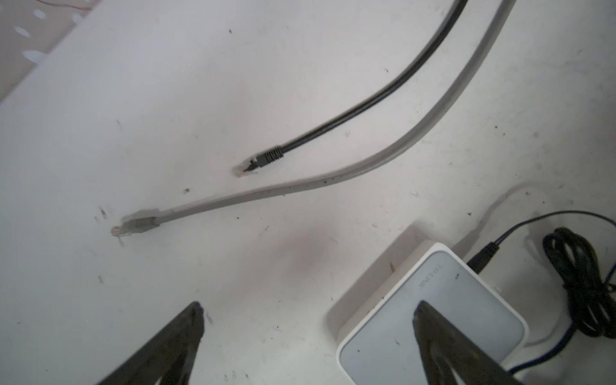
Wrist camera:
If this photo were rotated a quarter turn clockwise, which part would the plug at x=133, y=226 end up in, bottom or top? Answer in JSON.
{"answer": "top"}
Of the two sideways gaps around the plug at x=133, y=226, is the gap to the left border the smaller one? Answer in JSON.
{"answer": "yes"}
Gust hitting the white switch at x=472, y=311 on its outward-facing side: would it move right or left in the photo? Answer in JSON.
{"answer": "left"}
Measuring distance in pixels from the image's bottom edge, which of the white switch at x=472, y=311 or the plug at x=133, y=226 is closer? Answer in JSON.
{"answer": "the white switch"}
